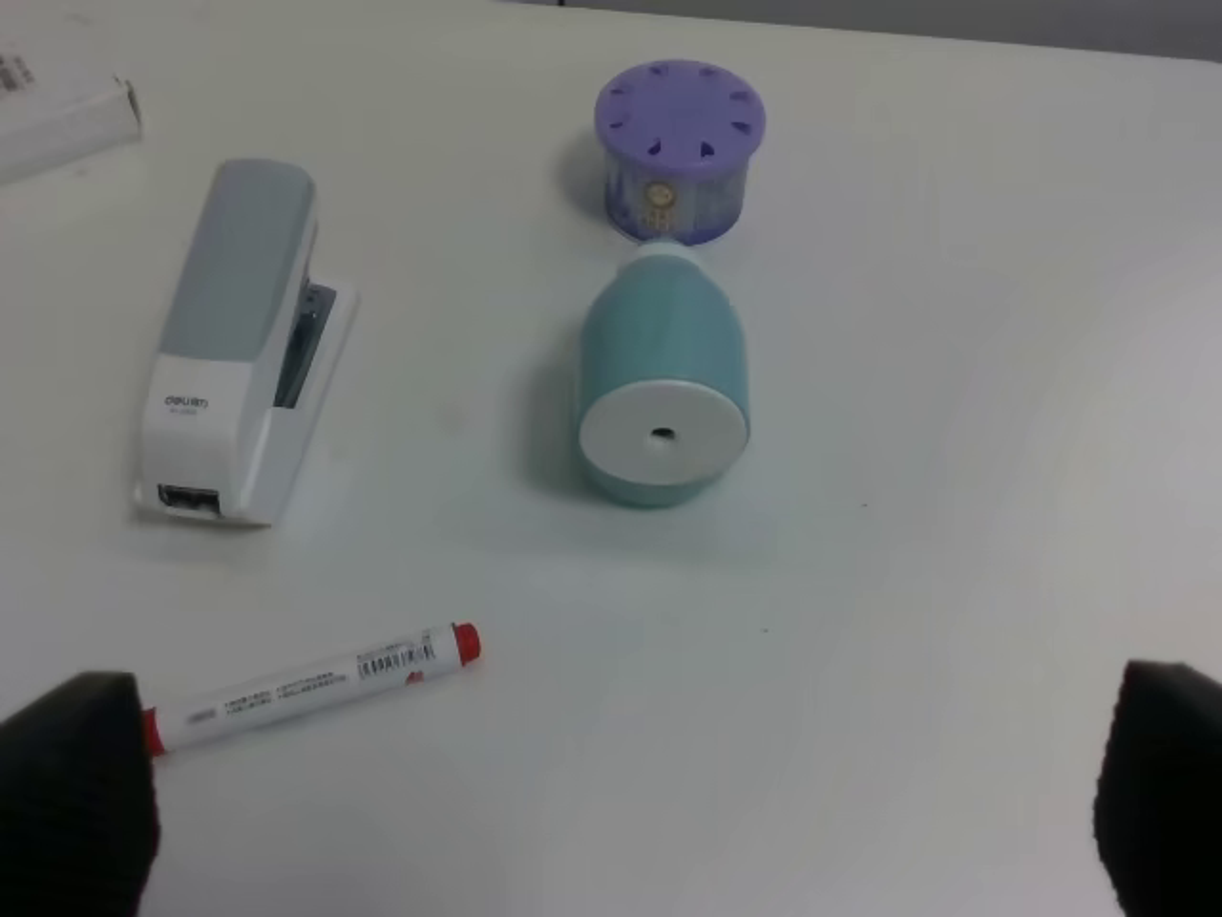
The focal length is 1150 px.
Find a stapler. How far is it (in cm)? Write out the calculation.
Location: (239, 339)
Edge pixels: (196, 521), (305, 173)
Size in pixels = sqrt((305 - 196)^2 + (521 - 173)^2) = 365 px
Real size: about 14.1 cm
Depth = focal length * real size / size in pixels = 1150 * 14.1 / 365 = 44.4 cm
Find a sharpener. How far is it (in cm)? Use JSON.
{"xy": [663, 383], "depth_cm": 38.2}
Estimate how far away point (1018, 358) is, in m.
0.508
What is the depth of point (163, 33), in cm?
63.8
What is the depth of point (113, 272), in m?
0.528
